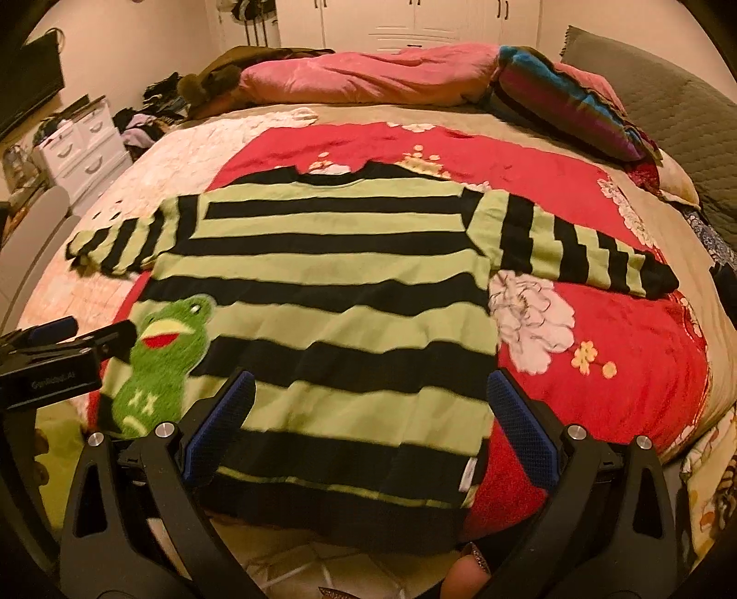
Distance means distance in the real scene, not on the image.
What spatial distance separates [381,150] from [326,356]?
1.357ft

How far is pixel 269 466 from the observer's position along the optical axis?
18.1 cm

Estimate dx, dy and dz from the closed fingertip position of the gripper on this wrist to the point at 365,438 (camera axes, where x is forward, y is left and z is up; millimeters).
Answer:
(66, 3, -73)

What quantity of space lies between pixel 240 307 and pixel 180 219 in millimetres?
253

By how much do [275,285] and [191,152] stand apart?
62.6 centimetres

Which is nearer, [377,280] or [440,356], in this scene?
[440,356]

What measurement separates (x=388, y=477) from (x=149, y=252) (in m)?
0.46

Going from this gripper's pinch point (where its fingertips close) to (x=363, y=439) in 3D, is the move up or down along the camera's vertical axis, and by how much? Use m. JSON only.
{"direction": "down", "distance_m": 0.073}

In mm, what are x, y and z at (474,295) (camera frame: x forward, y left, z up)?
(252, -99, -1)

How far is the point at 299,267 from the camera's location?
0.32 m

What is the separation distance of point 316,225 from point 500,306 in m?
0.24

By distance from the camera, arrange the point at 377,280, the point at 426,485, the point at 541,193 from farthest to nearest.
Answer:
1. the point at 541,193
2. the point at 377,280
3. the point at 426,485

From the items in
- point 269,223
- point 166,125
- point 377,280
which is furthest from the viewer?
point 166,125

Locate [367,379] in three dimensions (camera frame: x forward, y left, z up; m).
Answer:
(0.230, 0.000, -0.071)

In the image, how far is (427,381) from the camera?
0.20m

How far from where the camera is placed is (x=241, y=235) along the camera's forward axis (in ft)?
1.17

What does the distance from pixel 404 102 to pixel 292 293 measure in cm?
76.0

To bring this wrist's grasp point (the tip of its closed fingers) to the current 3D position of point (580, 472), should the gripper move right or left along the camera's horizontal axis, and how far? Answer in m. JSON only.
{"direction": "right", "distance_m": 0.057}

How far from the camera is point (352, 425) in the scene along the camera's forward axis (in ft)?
0.66

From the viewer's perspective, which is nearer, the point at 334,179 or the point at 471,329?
the point at 471,329

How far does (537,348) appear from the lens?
0.23 meters

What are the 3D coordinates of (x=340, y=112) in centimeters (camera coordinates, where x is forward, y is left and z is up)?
(70.5, 8.0, 53.1)

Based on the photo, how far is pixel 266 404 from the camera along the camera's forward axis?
0.21 meters

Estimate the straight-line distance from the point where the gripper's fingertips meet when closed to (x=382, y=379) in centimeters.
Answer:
10.2

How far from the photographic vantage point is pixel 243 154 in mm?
507

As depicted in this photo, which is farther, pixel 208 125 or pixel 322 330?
pixel 208 125

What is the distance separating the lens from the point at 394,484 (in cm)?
16.3
